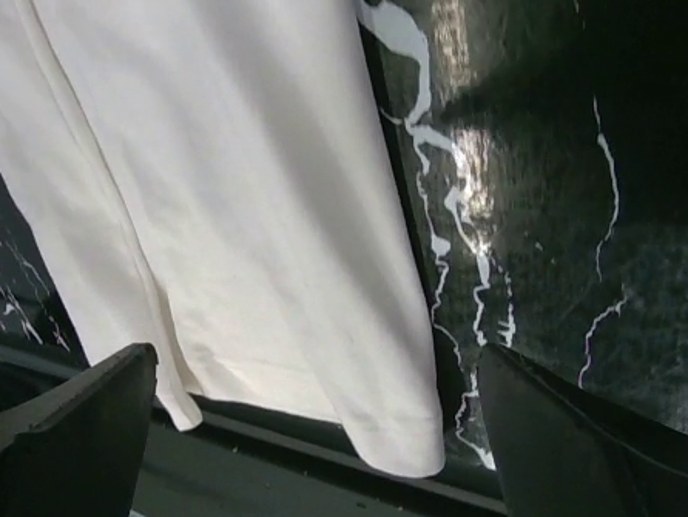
Operator: Do you think the point at column 630, row 434 or the point at column 119, row 344 is closer to the camera? Tell me briefly.
Robot: Should be the point at column 630, row 434.
Operator: What's the distance from my viewpoint to the point at column 381, row 127? Tell me briefly.
Robot: 19.4 centimetres or so.
Operator: What's the z-distance of the point at column 448, row 167 from the camera? Answer in a sentence.
Robot: I'd say 19.0 centimetres.
Operator: Can you tell if the point at column 84, row 108 is more than 10 centimetres away from the camera?
Robot: yes
Operator: Compare the depth of the point at column 499, row 10 and the point at column 367, row 429. Which is farther? Tell me briefly.
Robot: Probably the point at column 367, row 429.
